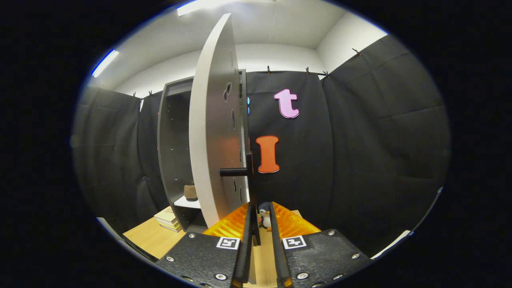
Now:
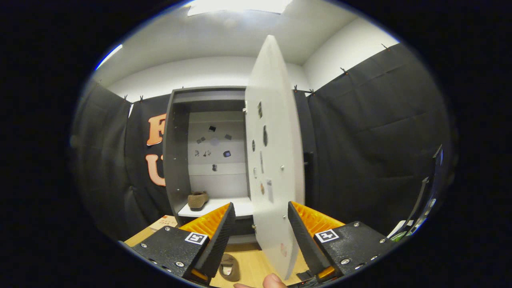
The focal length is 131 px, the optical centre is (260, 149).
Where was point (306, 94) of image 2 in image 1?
[320, 77]
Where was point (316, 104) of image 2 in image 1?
[331, 87]
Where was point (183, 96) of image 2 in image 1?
[177, 88]
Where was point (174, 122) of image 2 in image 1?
[170, 114]
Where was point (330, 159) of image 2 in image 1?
[347, 149]
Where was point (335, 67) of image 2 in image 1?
[348, 48]
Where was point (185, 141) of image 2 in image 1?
[186, 131]
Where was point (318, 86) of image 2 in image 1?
[332, 68]
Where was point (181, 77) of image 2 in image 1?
[187, 69]
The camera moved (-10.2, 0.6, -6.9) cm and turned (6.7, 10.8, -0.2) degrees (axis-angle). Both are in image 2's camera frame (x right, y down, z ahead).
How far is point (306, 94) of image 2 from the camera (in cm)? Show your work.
Same point in image 1: (320, 77)
Lens distortion: too large to triangulate
Depth by eye ≈ 117.2 cm
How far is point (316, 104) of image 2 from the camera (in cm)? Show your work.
Same point in image 1: (331, 87)
Lens distortion: too large to triangulate
Depth by eye ≈ 109.1 cm
